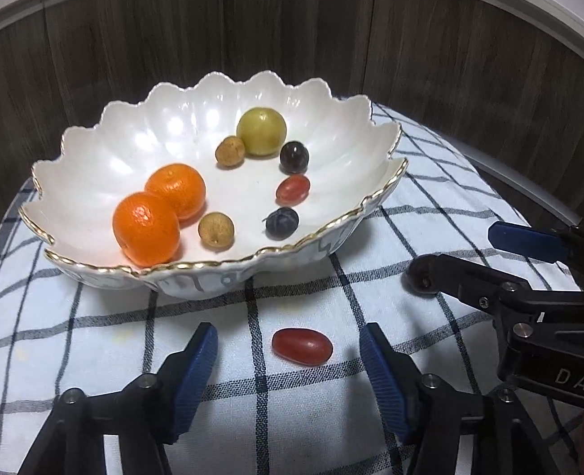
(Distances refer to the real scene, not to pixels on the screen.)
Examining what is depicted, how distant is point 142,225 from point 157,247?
0.01 metres

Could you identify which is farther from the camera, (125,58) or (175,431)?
(125,58)

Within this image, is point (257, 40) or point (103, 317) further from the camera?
point (257, 40)

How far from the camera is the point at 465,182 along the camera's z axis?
25.1cm

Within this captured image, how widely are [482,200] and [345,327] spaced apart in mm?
203

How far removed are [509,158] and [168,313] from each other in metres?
0.61

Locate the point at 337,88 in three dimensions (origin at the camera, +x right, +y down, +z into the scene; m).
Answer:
(0.098, -0.324, 0.533)

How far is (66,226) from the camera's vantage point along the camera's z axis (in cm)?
13.6

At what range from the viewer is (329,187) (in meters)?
0.21

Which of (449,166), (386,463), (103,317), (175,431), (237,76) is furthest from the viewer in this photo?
(237,76)

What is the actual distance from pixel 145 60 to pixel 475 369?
680 mm

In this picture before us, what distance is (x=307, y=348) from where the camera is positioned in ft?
0.40

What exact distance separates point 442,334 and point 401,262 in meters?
0.06

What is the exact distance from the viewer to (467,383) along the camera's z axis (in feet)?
0.38

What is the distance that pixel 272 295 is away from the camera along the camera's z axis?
159mm

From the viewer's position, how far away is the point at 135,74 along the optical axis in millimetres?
427

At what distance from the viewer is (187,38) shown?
19.05 inches

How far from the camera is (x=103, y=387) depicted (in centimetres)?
10.6

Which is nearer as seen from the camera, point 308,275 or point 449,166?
point 308,275

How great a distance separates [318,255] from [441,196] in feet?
0.57

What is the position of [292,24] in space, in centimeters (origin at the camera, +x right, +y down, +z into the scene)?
(0.2, -46.8, 47.2)

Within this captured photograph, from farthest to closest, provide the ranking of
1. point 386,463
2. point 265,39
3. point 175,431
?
1. point 265,39
2. point 386,463
3. point 175,431

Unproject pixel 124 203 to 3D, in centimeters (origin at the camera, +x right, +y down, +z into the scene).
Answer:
(-9.4, -2.0, 13.4)
